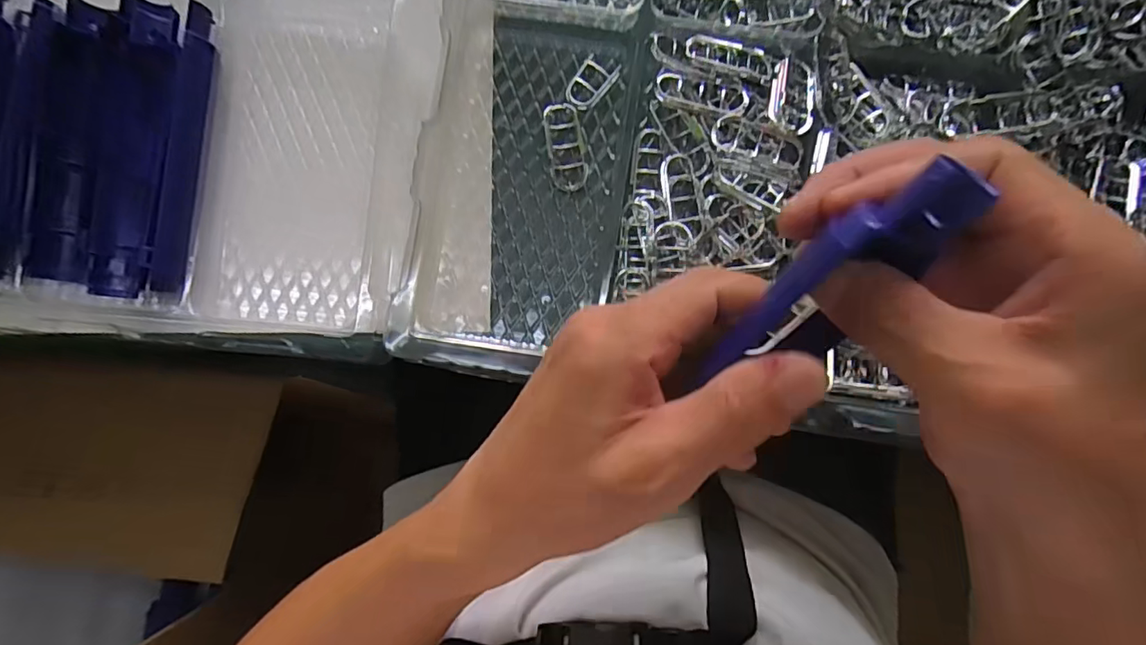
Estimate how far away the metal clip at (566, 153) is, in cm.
33.6
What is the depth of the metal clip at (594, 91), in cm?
34.0
